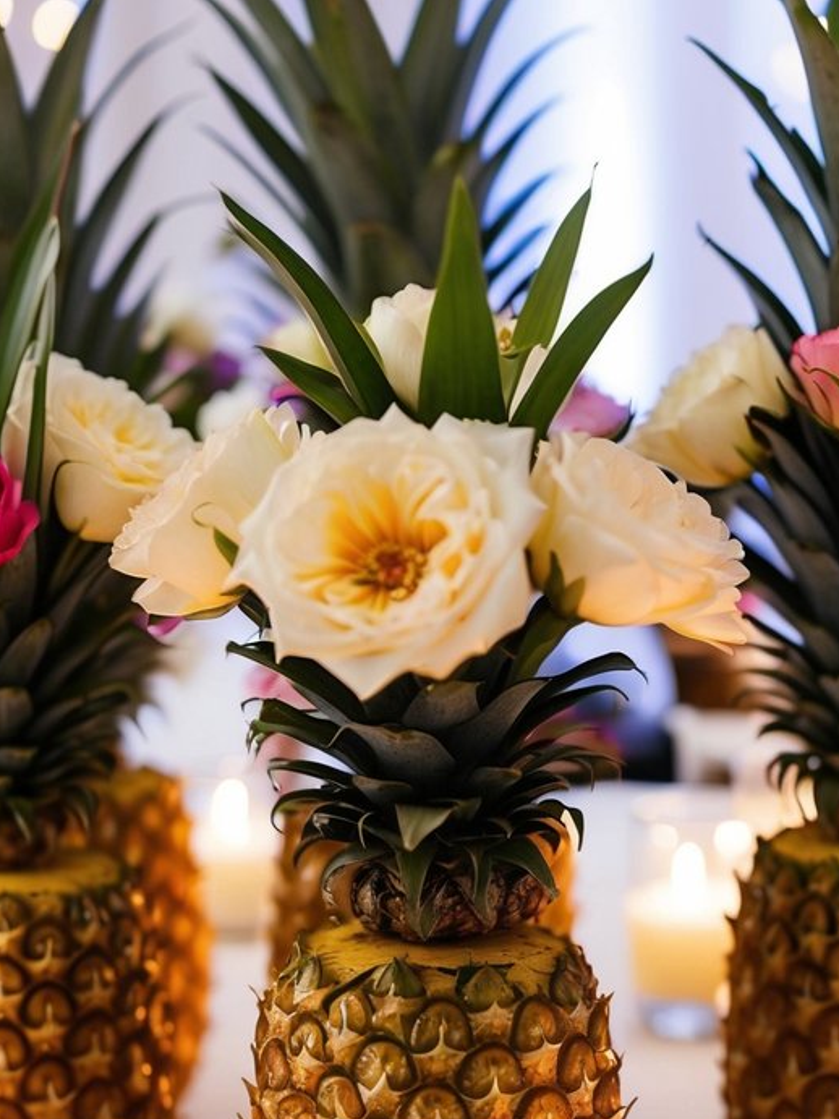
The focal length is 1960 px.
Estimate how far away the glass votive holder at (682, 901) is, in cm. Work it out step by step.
Endpoints: (694, 791), (681, 1040)
Real span: about 18.7 cm
Span in pixels = sqrt((694 - 681)^2 + (1040 - 791)^2) = 249 px
Depth = focal length * real span / span in pixels = 1960 * 18.7 / 249 = 147.2 cm
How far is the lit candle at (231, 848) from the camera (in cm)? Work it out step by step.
Endpoints: (236, 776), (236, 940)
Real span: about 13.9 cm
Span in pixels = 940 - 776 = 164 px
Depth = focal length * real span / span in pixels = 1960 * 13.9 / 164 = 166.1 cm
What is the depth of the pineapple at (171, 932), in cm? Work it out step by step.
Endpoints: (118, 763), (198, 1065)
Real span: about 21.2 cm
Span in pixels = sqrt((198 - 118)^2 + (1065 - 763)^2) = 312 px
Depth = focal length * real span / span in pixels = 1960 * 21.2 / 312 = 133.2 cm
